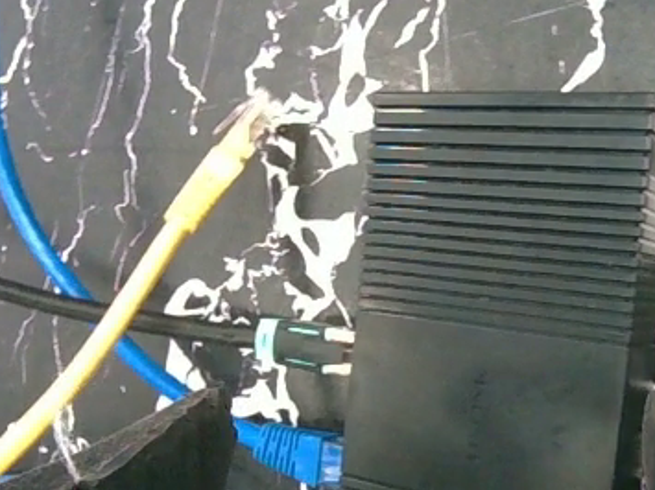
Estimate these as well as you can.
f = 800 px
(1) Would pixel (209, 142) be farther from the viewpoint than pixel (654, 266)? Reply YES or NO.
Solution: YES
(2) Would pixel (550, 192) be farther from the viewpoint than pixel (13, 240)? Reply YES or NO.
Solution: NO
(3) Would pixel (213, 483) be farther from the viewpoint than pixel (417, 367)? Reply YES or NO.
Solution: NO
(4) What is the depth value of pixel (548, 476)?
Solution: around 0.156 metres
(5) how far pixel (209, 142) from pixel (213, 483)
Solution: around 0.133 metres
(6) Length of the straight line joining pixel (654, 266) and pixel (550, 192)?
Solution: around 0.027 metres
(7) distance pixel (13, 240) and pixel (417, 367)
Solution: around 0.181 metres
